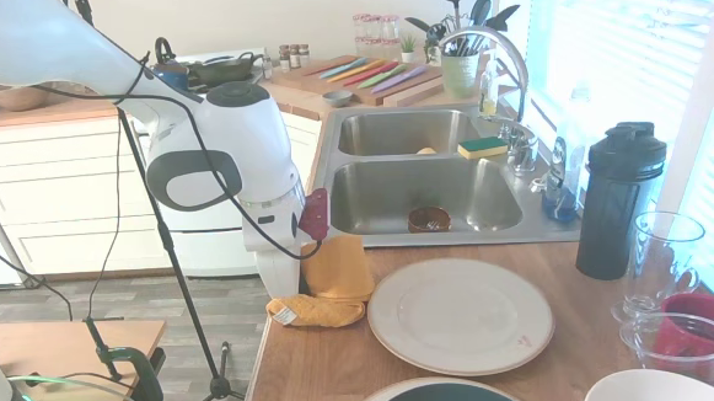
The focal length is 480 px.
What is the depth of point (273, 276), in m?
0.61
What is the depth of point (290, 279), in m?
0.61
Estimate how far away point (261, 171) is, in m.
0.57
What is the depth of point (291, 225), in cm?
59.6
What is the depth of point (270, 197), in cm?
59.6
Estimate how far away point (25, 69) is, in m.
0.46
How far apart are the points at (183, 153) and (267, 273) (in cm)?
17.8
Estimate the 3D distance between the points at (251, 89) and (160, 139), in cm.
12.3
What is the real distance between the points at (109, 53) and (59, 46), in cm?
9.0
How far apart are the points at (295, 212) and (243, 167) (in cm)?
9.0
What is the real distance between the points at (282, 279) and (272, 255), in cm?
3.6
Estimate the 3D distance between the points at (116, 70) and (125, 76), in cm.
1.3
